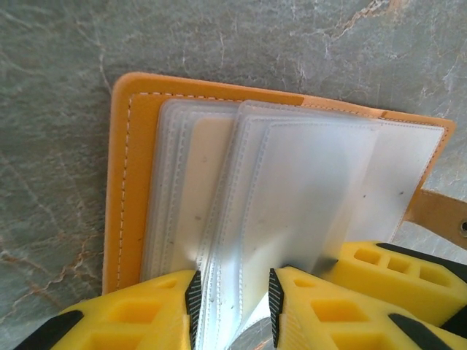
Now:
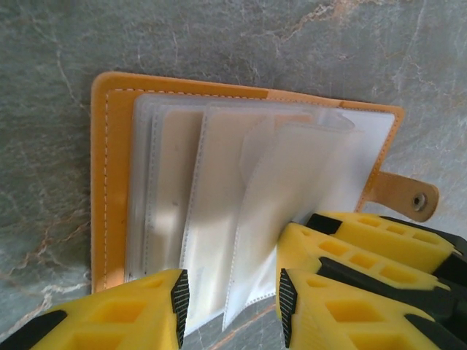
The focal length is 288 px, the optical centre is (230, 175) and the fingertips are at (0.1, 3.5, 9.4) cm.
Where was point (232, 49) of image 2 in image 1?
[280, 50]
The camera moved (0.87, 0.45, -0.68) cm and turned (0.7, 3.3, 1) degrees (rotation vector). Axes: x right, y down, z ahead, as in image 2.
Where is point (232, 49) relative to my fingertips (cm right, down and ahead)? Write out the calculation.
Match in image 1: (280, 50)
Lens distortion: small
With the camera's turn undone = (280, 50) rotated by (-0.7, -3.3, -1) degrees = (261, 54)
Parallax in x = 261 − 232 = 29 px
Pixels from centre = 261 − 230 = 31 px
Depth = (focal length × move right − pixels from centre × move ahead) / parallax = (288 × 0.87 − 31 × (-0.68)) / 29 = (250.56 − (-21.08)) / 29 = 271.64 / 29 = 9.4 cm
Right of the camera = (x − centre x) × depth / focal length = (232 − 230) × 9.4 / 288 = 0.1 cm
Down from the camera = (y − centre y) × depth / focal length = (49 − 175) × 9.4 / 288 = -4.1 cm
From the fingertips = (right, down, depth) − fingertips = (0.1, -4.1, 9.4) − (0.1, 3.5, 9.4) = (0.0, -7.6, 0.0) cm
Is that point where the fingertips would close? no
